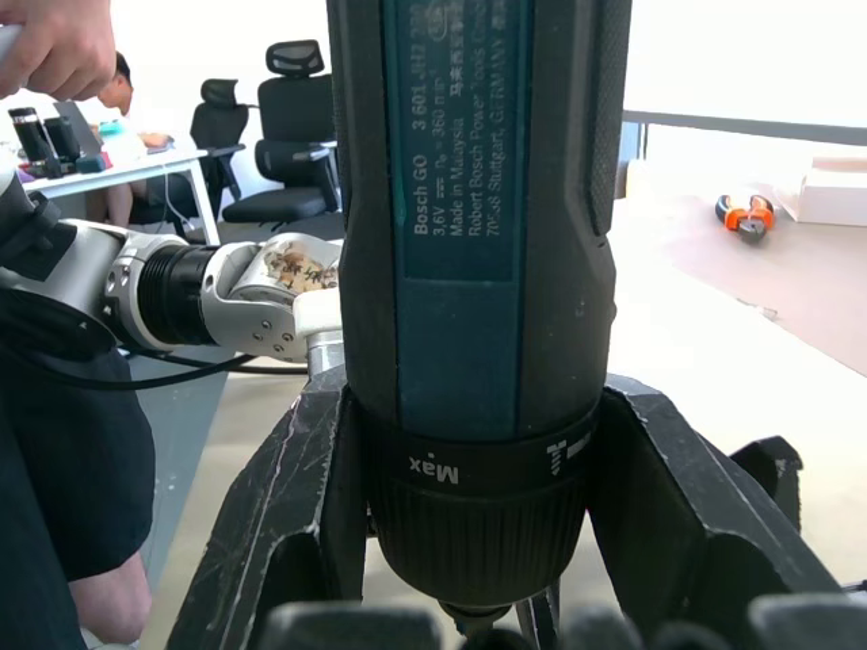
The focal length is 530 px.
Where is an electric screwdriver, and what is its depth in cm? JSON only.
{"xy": [480, 107], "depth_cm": 5.8}
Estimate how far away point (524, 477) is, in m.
0.071
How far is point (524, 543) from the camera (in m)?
0.078
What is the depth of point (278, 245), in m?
0.273
